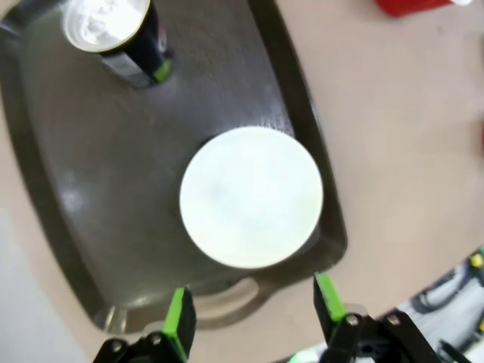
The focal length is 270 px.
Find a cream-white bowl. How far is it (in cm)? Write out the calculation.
Position in the image: (251, 197)
Endpoints: (179, 198), (323, 198)
Apparent size = 323 - 179 = 144 px
Actual size: about 11.3 cm
Depth = focal length * actual size / apparent size = 270 * 11.3 / 144 = 21.2 cm
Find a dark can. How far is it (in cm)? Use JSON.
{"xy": [117, 38], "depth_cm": 11.8}
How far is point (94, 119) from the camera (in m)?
0.230
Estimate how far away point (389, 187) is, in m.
0.285
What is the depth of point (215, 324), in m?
0.246
